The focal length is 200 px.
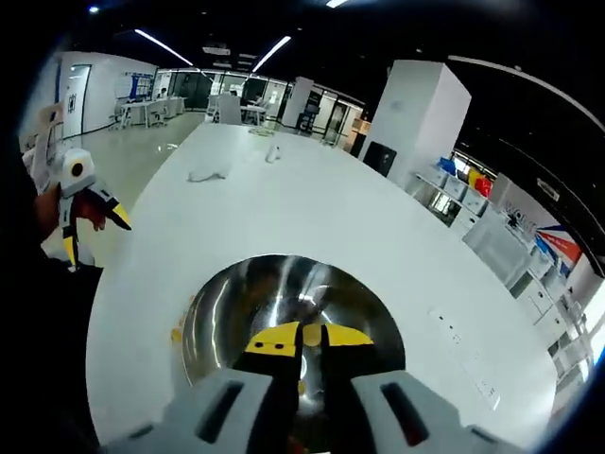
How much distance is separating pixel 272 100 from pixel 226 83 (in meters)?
1.884

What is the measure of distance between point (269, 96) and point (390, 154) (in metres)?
5.730

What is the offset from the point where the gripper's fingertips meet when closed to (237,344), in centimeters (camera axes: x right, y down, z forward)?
(-7.4, 4.3, 1.2)

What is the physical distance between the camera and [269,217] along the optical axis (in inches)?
17.56

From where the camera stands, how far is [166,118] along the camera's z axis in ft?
14.757

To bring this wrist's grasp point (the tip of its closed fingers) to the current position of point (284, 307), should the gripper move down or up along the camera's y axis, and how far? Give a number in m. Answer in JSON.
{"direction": "down", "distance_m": 0.028}

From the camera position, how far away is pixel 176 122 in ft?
15.865

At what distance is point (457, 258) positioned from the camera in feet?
1.885

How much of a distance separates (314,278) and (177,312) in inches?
7.33

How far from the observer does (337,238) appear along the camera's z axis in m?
0.455

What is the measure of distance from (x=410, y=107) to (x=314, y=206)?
2825 millimetres

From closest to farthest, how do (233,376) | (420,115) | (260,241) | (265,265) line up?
(233,376), (265,265), (260,241), (420,115)

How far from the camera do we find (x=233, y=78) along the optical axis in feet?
16.908

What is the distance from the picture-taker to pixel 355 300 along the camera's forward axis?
20.6 centimetres

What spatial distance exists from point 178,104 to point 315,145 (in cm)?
677.8

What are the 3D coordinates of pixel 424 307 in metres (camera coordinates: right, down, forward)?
(0.232, 0.164, 0.338)

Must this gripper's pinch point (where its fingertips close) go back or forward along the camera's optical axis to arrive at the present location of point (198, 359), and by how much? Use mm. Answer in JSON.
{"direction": "back", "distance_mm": 24}

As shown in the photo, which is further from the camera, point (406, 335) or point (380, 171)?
point (380, 171)

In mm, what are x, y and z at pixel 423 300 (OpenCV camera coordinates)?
(238, 154, 356)

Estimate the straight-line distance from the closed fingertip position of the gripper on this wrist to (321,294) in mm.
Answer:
84

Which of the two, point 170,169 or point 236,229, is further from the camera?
point 170,169

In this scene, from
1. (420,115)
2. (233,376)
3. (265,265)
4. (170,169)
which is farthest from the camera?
(420,115)

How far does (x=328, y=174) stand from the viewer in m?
0.855

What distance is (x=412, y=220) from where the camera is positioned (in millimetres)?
718

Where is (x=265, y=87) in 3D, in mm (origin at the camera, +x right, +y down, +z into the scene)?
(-1679, -5060, 5744)

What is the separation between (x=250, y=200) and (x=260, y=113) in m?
5.568

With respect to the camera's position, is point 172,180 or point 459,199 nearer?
point 172,180
